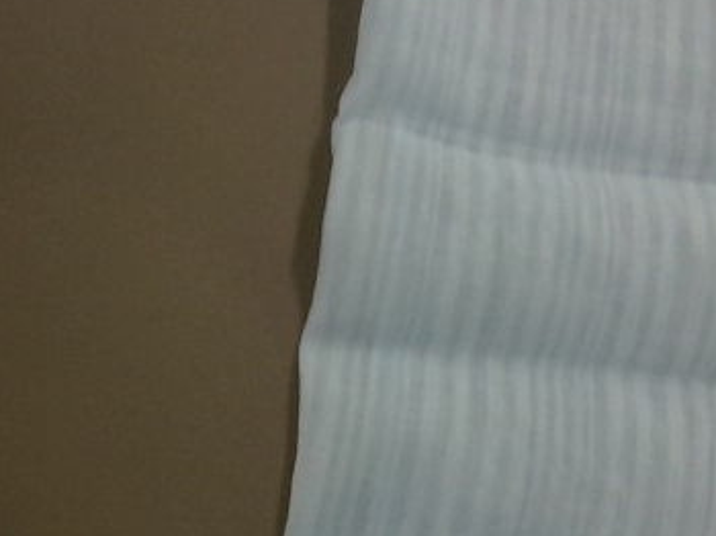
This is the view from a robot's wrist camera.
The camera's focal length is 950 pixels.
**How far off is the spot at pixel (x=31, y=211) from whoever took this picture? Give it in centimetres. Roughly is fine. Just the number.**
17

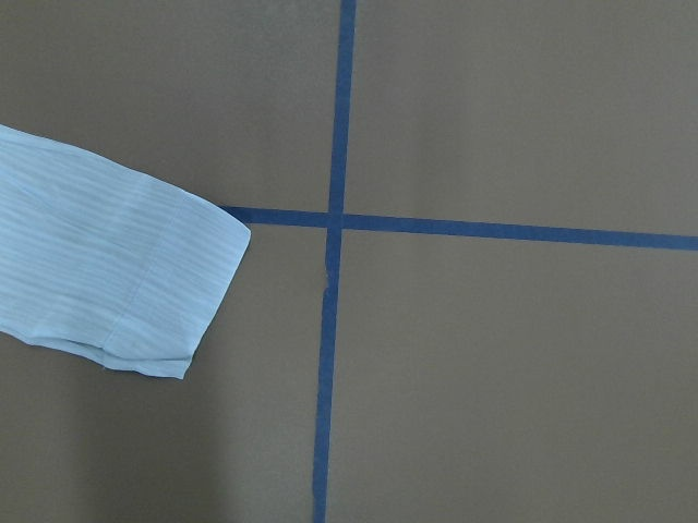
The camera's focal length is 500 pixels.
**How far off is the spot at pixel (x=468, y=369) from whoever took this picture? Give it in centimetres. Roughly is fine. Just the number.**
35

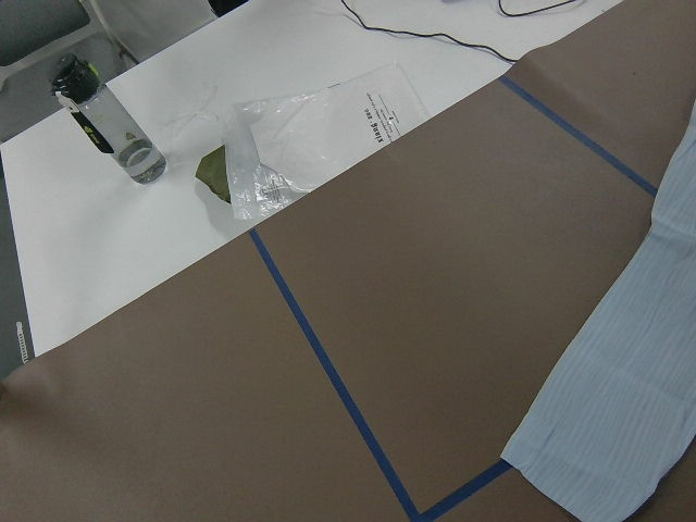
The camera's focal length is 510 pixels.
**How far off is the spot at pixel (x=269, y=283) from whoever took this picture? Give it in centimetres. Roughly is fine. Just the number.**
62

